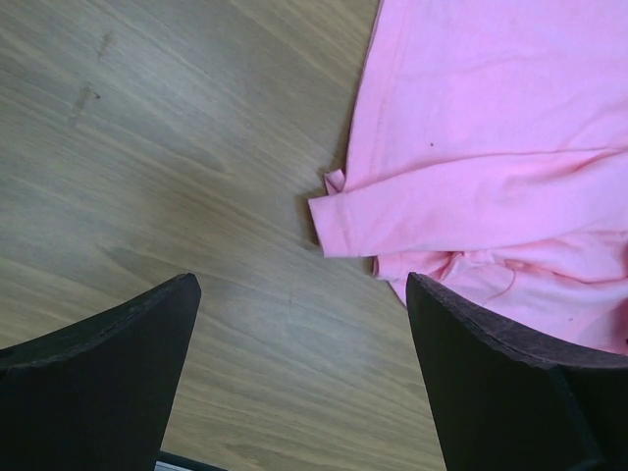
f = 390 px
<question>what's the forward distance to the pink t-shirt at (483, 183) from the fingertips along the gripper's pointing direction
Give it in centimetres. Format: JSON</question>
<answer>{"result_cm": 12.0}</answer>
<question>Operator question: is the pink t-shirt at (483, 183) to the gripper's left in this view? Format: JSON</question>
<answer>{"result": false}</answer>
